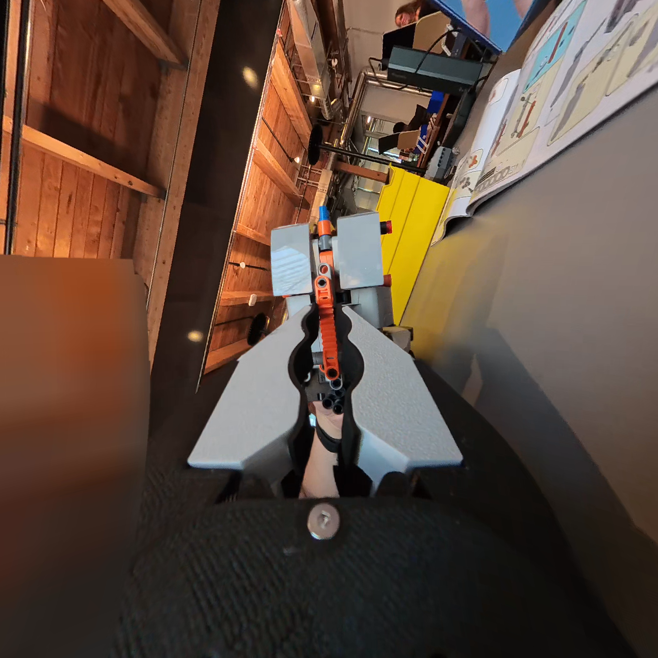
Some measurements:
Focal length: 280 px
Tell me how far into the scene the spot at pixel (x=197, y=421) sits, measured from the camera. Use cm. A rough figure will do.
7 centimetres.
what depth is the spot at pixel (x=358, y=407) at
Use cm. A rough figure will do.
8 centimetres.
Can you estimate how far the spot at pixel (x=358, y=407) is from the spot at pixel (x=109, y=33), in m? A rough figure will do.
3.77 metres.
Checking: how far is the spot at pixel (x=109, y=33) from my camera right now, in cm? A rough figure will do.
228 centimetres.
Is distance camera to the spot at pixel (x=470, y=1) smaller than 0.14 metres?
Nope.
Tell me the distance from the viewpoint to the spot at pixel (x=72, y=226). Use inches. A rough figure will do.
98 inches.
